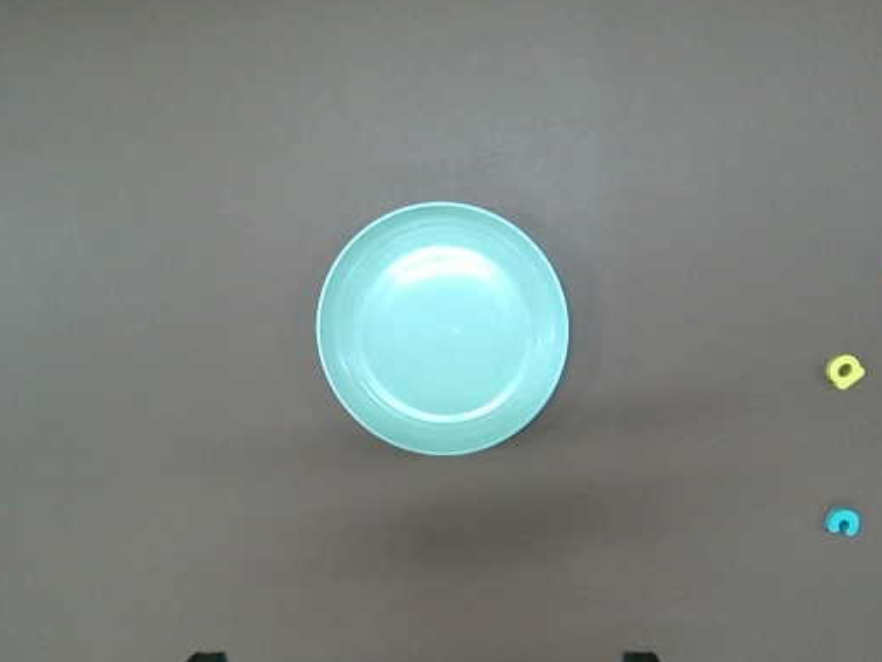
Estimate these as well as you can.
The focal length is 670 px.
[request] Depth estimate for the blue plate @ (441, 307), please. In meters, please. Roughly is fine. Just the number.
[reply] 0.54
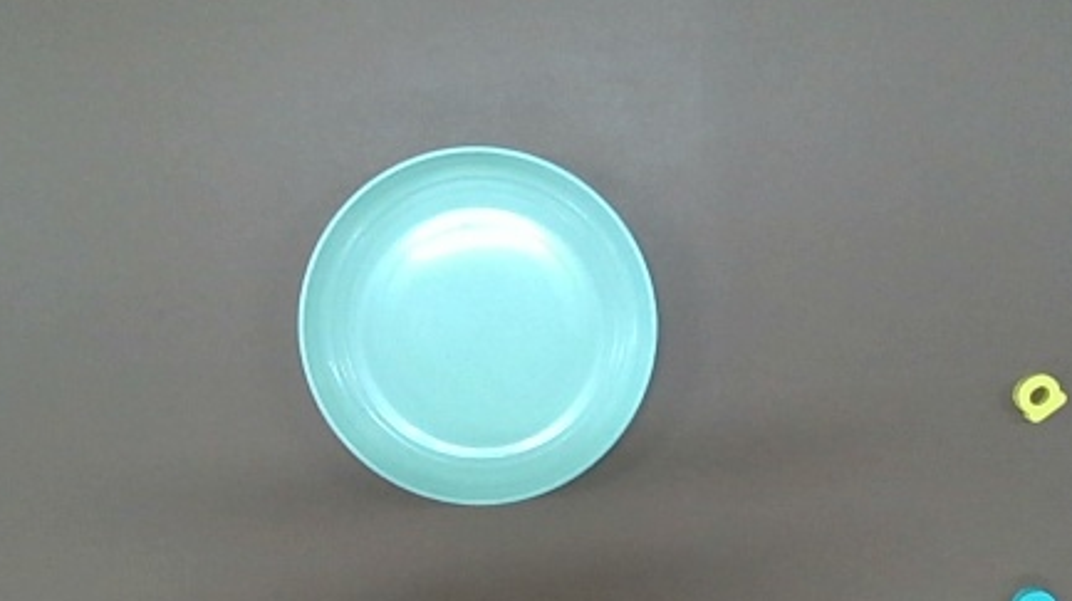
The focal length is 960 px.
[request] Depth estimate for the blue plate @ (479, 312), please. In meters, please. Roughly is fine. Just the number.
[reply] 0.54
